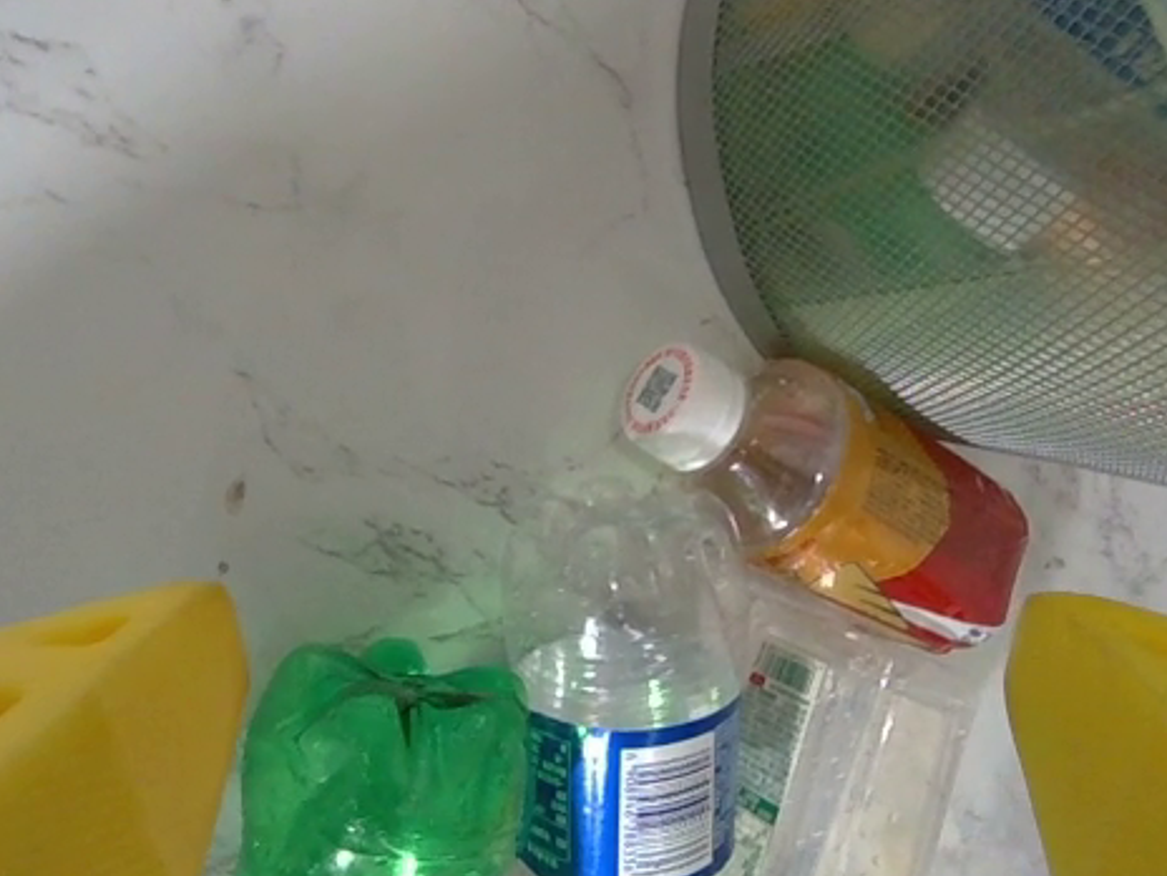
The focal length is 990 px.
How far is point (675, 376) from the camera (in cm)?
25.1
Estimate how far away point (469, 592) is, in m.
0.254
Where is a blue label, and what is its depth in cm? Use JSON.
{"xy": [632, 806], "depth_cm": 21.9}
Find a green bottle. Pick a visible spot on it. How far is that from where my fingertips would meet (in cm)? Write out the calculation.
Where the fingertips would meet: at (625, 638), depth ≈ 9.5 cm
Green bottle: at (381, 774), depth ≈ 18.8 cm
Ahead = object depth - fingertip depth = 18.8 - 9.5 = 9.3 cm
Right of the fingertips ≈ -4.6 cm
Down from the fingertips ≈ 5.5 cm
Straight-line distance = √(ahead² + right² + down²) = √(9.3² + (-4.6)² + 5.5²) = 11.7 cm
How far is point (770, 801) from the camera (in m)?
0.264
